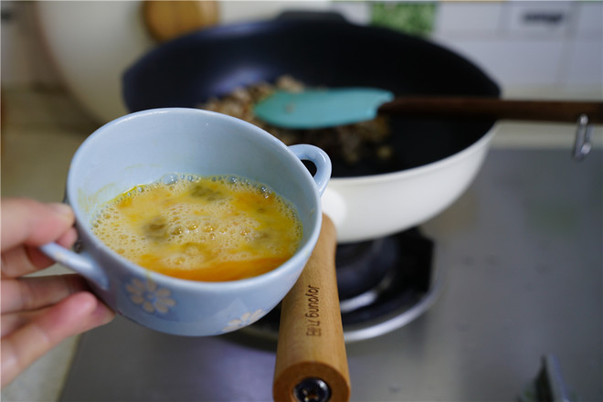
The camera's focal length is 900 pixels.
How far is the yellow egg liquid from me, looking through this camera in mm? A rough figure will do. Spell it out.
Answer: four hundred fifty-two millimetres
Compare the blue silicone spatula @ (386, 103) with the black wok @ (340, 63): which one is closer to the camera?
Answer: the blue silicone spatula
Could you estimate how far the blue ceramic bowl is from the camera in mm? A rough figure will do. Spell it out.
Answer: four hundred sixty-eight millimetres
how much deeper in the frame is point (80, 30) than the gas stove burner @ (376, 286)
Answer in mm. A rough figure will do. Spell it out.
Answer: one hundred two millimetres
Which one is deeper in the image, the ground meat in wok @ (323, 138) or point (25, 236)?
Answer: the ground meat in wok @ (323, 138)
